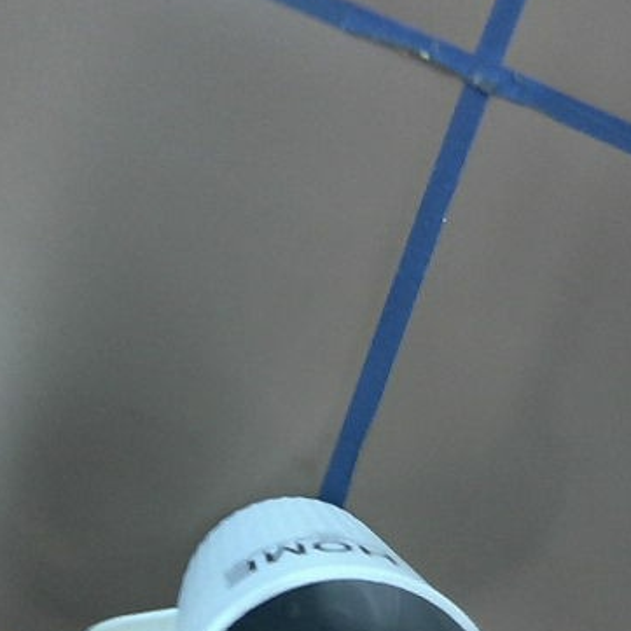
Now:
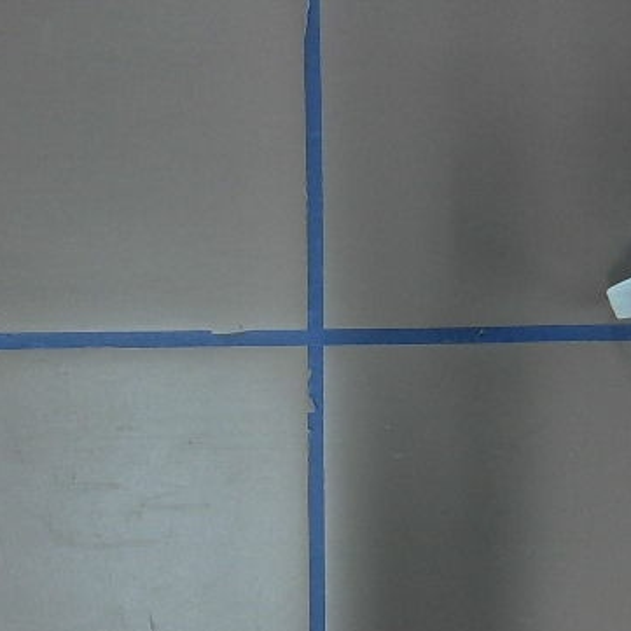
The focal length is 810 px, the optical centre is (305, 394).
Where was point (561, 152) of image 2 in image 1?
[106, 361]
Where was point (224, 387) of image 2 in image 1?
out of view
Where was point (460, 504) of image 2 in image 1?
out of view
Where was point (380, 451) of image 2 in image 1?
out of view
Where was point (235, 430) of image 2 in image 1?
out of view
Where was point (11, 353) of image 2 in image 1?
out of view
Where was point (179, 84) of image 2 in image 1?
out of view
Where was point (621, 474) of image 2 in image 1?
out of view
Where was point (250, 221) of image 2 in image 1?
out of view
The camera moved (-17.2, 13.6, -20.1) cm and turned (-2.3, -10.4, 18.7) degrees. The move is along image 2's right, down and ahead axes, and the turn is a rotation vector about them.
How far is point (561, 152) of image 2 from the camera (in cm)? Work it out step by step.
In image 1: (106, 361)
Lens distortion: small
Without the rotation = (106, 361) rotated by (2.3, 10.4, -18.7) degrees = (249, 371)
Disparity in x = 249 - 561 = -312 px
Pixels from centre = 249 - 305 = -56 px
Depth = (focal length × move right - pixels from centre × move ahead) / disparity = (810 × (-17.2) - (-56) × (-20.1)) / (-312) = (-13932 - 1125.6) / (-312) = -15057.6 / (-312) = 48.3 cm
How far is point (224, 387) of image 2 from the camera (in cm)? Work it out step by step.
In image 1: out of view, so can't triangulate
Depth by eye ≈ 50.3 cm
